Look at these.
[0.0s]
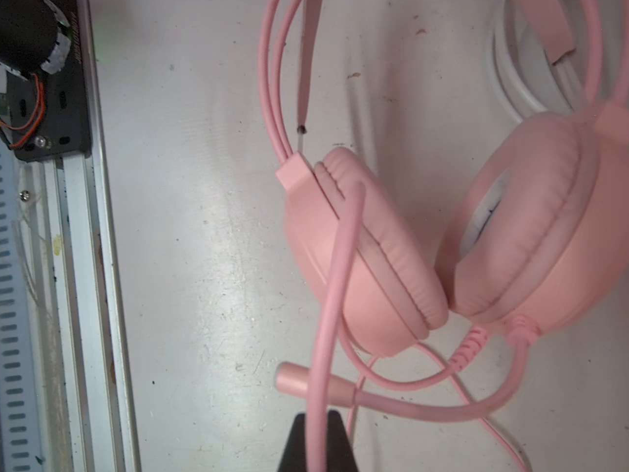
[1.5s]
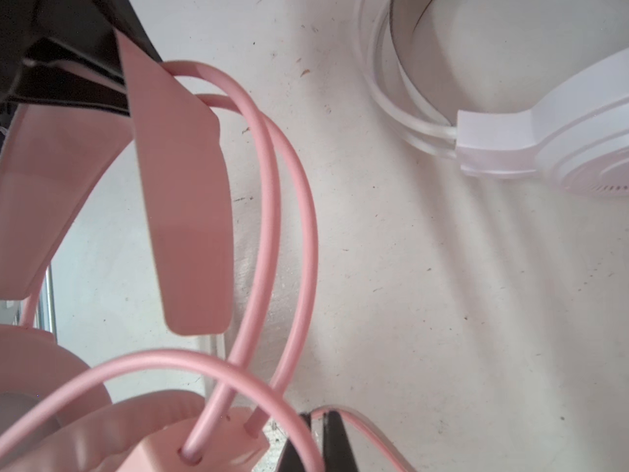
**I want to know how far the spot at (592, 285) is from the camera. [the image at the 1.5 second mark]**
19.1cm

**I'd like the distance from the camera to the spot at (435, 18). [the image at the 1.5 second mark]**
24.4cm

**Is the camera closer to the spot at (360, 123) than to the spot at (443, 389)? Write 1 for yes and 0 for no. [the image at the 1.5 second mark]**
0

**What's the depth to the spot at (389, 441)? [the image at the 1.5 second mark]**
21.1cm

